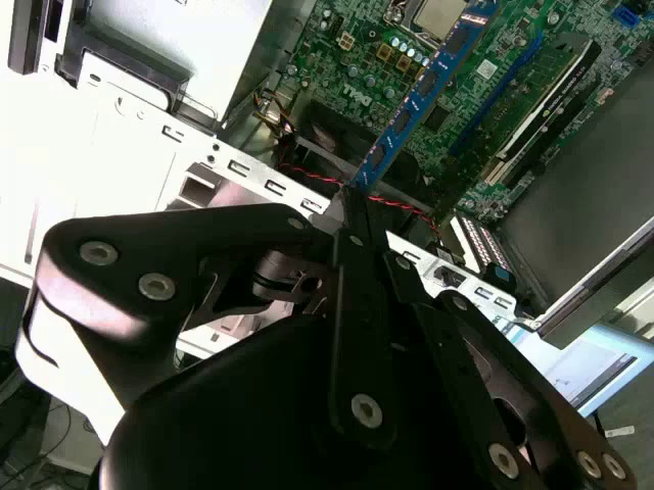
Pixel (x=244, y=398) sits 2.5 inches from the camera.
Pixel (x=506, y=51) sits 12.5 inches from the camera.
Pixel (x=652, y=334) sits 18.4 inches from the camera.
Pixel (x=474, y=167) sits 12.1 inches from the camera.
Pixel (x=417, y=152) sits 14.4 inches from the camera.
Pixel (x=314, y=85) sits 13.4 inches from the camera.
